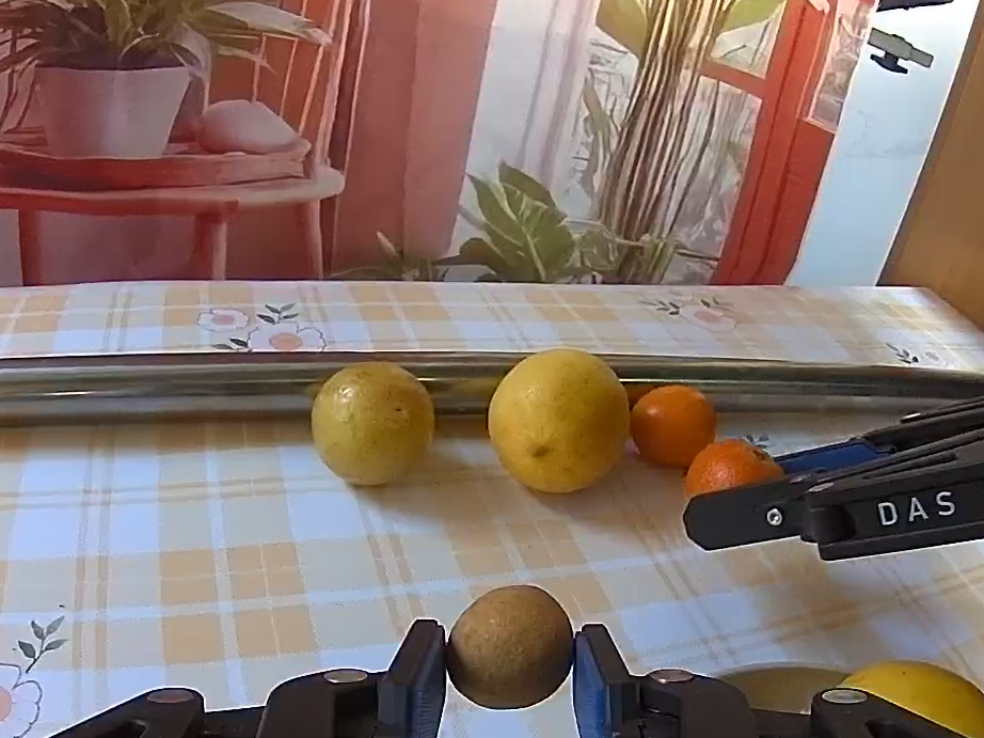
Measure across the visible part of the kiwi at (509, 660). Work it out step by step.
Physical size ≈ 2.3 cm
Opposite edges: (509, 586), (509, 708)
Size in pixels = 708 − 586 = 122 px
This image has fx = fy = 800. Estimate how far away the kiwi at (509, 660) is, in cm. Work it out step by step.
Depth = focal length × physical size ÷ size in pixels = 800 × 2.3 ÷ 122 = 15.1 cm
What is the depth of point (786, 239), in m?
0.818
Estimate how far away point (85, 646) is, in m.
0.220
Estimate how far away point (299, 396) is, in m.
0.319
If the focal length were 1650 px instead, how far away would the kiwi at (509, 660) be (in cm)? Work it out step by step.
Depth = focal length × physical size ÷ size in pixels = 1650 × 2.3 ÷ 122 = 31.1 cm
